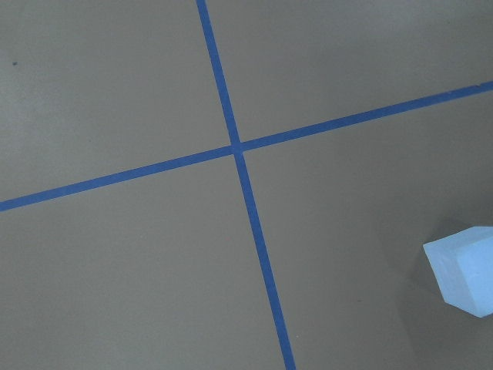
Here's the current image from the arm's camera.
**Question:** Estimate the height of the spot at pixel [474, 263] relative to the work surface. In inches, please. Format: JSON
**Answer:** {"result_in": 2.5}

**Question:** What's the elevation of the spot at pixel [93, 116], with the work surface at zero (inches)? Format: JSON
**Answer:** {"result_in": 0.0}

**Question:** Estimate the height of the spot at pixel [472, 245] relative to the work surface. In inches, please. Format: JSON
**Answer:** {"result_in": 2.5}

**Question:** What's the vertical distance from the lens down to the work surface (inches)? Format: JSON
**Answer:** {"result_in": 14.6}

